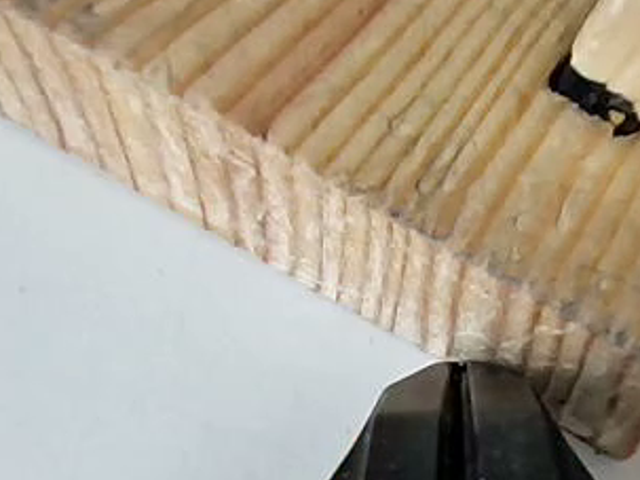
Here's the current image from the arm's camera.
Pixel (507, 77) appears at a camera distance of 10.0 cm.
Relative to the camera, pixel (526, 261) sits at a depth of 8.4 cm.
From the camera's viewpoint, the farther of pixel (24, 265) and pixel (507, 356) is pixel (24, 265).
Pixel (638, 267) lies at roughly 8.2 cm from the camera.
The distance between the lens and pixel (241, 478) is 9.1 cm.
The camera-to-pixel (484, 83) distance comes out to 9.9 cm.
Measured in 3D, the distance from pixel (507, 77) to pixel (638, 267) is 3.7 cm.
